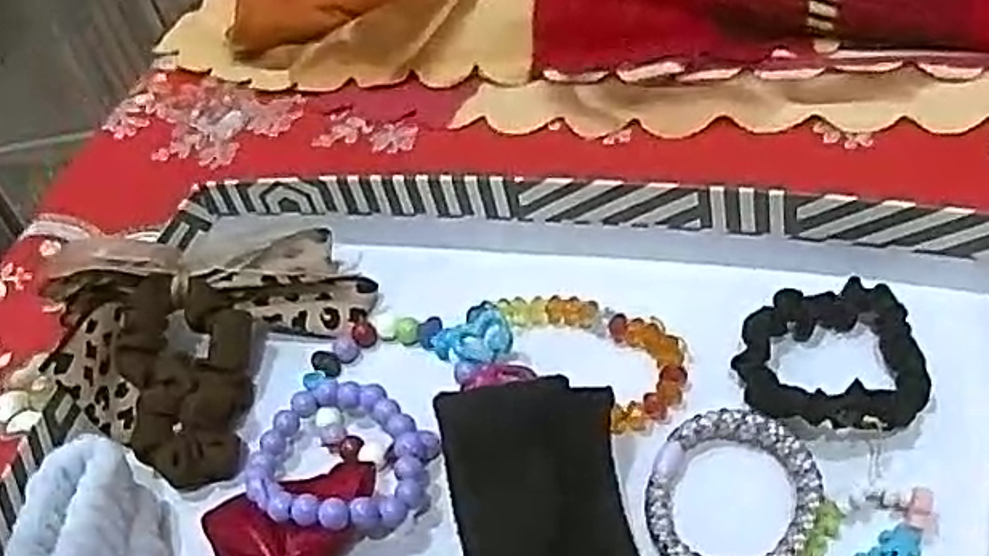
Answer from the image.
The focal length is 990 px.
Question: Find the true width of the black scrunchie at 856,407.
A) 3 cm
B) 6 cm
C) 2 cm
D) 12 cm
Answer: B) 6 cm

